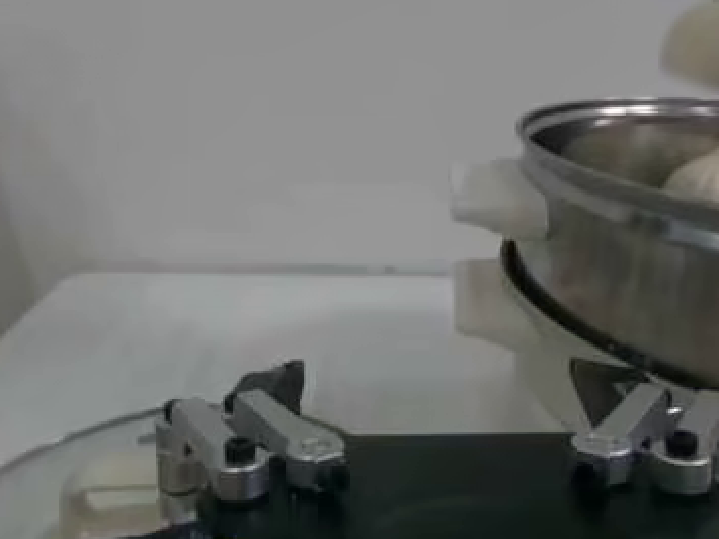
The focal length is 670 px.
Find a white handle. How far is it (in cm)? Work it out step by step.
Location: (501, 201)
Edge pixels: (452, 199), (543, 199)
Size in pixels = 543 - 452 = 91 px
Physical size ≈ 4.3 cm
Depth = focal length * physical size / size in pixels = 670 * 4.3 / 91 = 31.7 cm
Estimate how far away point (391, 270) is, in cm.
70.0
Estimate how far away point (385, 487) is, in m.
0.152
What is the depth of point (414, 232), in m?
0.691
